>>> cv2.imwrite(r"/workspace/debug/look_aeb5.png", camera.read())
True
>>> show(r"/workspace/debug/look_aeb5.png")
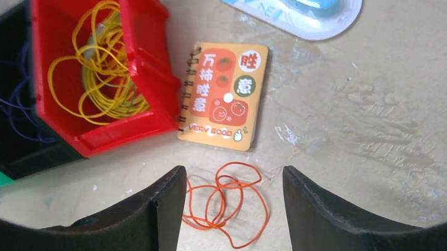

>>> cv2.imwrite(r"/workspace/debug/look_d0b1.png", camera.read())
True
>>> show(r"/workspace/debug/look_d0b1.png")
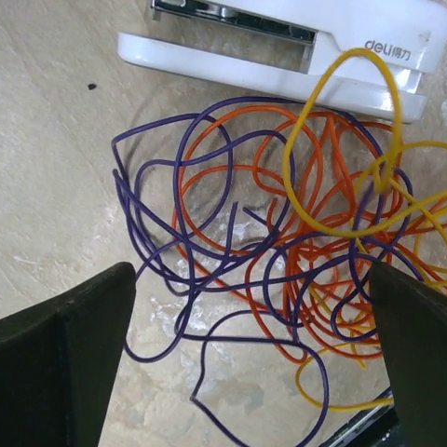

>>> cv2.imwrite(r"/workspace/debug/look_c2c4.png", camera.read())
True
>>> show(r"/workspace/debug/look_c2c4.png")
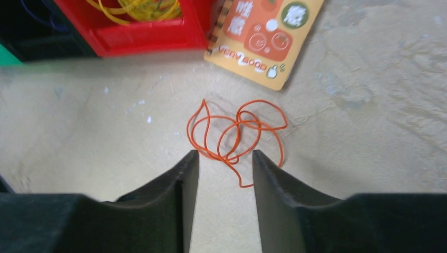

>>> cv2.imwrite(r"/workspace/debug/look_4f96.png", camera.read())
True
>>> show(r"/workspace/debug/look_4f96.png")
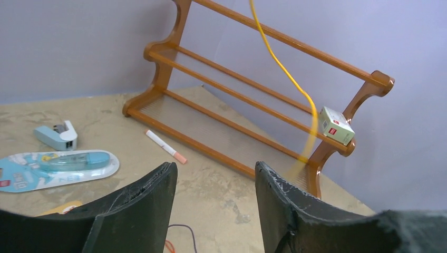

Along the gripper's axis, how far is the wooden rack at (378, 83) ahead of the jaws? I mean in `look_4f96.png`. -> approx. 0.277 m
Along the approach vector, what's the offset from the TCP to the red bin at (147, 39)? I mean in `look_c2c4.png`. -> approx. 0.109 m
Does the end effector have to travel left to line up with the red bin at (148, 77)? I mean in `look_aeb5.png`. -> yes
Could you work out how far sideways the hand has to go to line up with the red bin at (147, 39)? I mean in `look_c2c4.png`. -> left: 0.070 m
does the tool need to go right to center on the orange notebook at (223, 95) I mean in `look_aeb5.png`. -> no
